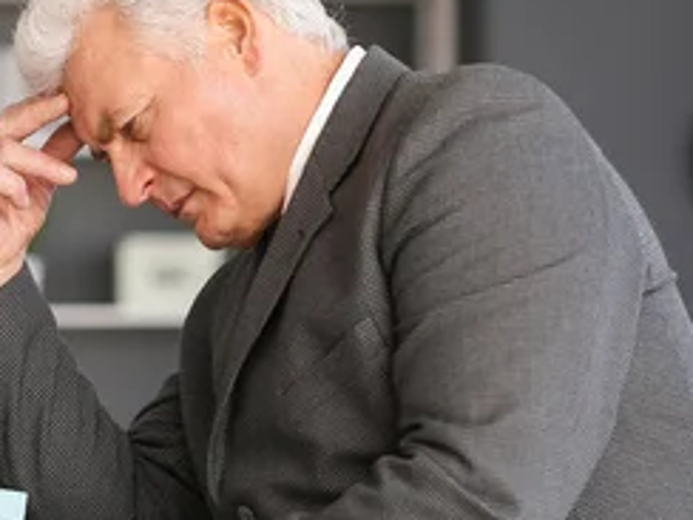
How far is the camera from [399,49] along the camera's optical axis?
21.9ft

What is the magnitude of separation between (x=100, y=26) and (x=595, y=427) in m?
0.54

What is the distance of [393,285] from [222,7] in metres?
0.29

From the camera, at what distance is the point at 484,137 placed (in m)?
2.03

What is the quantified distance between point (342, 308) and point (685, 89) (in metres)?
4.28

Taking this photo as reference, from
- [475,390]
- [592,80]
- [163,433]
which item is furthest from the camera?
[592,80]

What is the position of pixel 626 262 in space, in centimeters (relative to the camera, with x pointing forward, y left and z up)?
(202, -22, 0)

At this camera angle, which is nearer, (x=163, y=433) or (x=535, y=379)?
(x=535, y=379)

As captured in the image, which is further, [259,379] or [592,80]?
[592,80]

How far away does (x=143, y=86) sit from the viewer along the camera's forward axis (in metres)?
2.15

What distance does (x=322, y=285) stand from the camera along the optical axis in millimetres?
2094

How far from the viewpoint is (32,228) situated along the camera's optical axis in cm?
234

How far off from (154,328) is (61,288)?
10.2 inches

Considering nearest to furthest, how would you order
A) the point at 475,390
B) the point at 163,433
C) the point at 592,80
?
the point at 475,390 < the point at 163,433 < the point at 592,80

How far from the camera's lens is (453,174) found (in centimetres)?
201

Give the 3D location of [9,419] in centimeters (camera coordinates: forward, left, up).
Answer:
(233, 30, -14)

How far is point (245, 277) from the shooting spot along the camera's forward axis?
7.35ft

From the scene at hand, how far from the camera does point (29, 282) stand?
2.36 m

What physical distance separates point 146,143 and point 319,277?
0.65ft

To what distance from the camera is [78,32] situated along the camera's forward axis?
2159 mm

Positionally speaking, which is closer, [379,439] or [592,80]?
[379,439]

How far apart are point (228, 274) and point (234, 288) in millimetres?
62

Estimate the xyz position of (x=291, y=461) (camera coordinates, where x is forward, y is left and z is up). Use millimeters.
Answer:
(2115, 45, -164)
